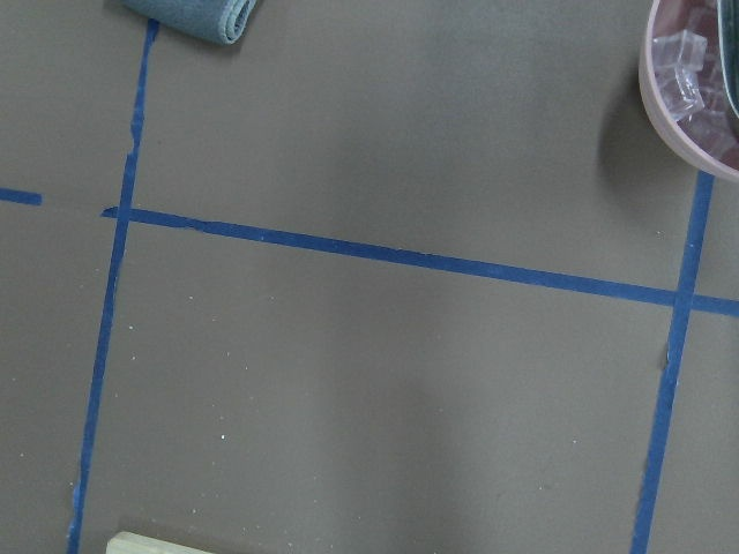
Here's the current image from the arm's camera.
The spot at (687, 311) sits 14 inches from the camera.
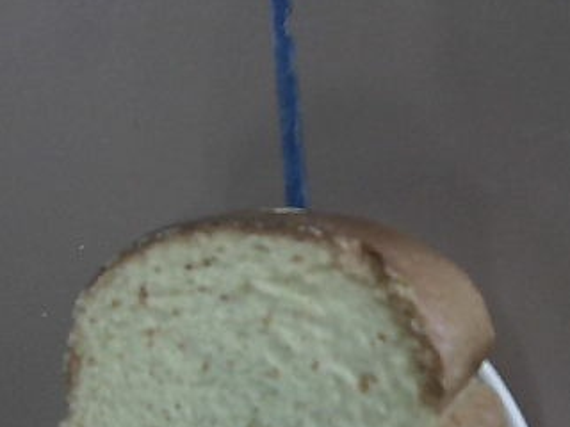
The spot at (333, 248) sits 6 inches from the camera.
